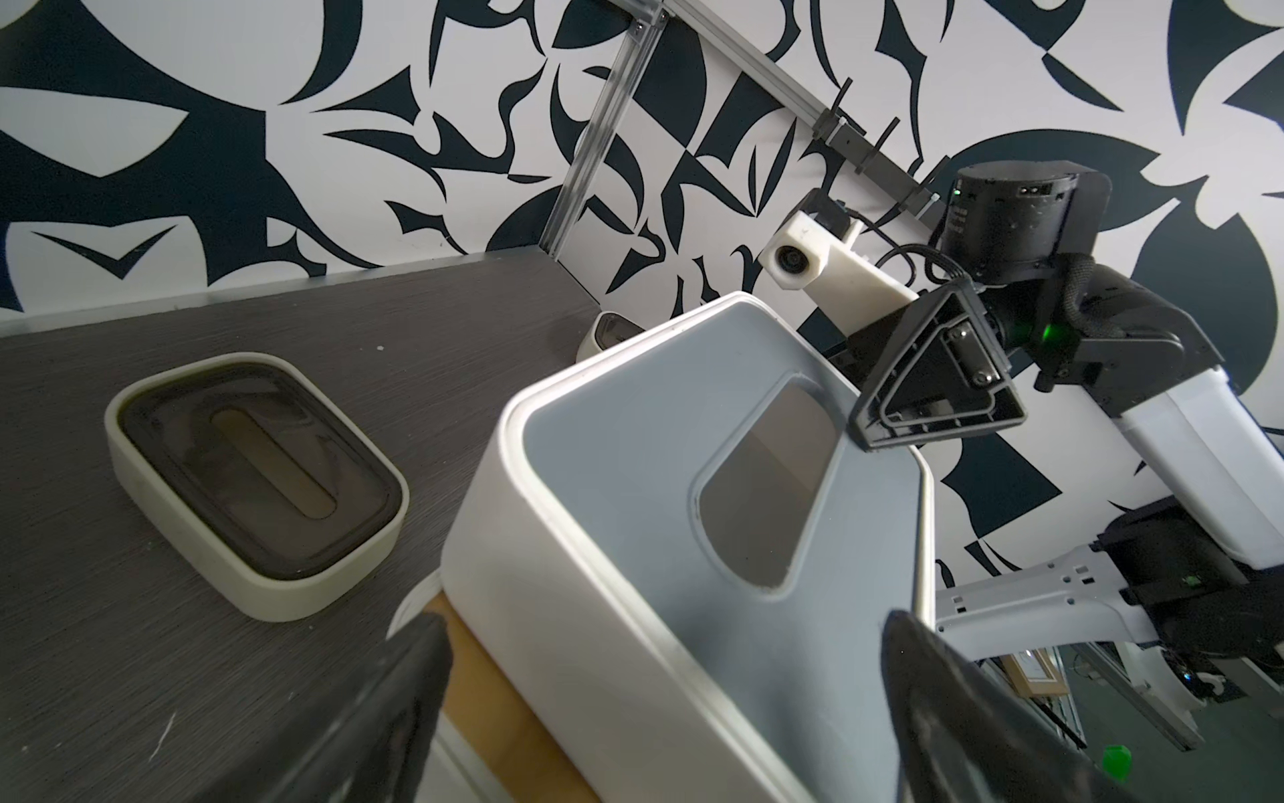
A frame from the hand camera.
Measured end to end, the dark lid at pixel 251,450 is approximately 183 millimetres.
